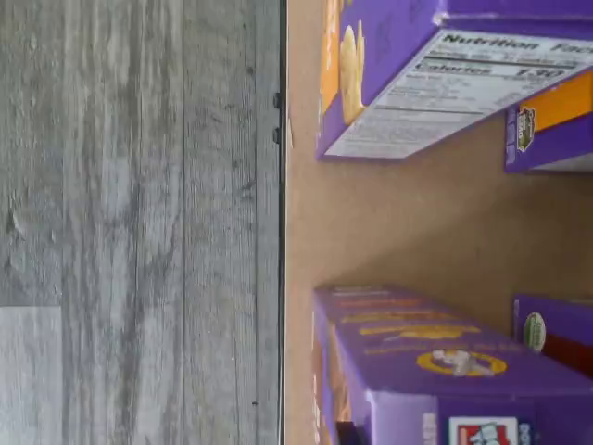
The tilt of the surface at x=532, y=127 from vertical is 3°.
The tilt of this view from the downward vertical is 3°.
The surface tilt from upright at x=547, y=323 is 3°.
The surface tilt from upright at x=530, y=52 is 0°.
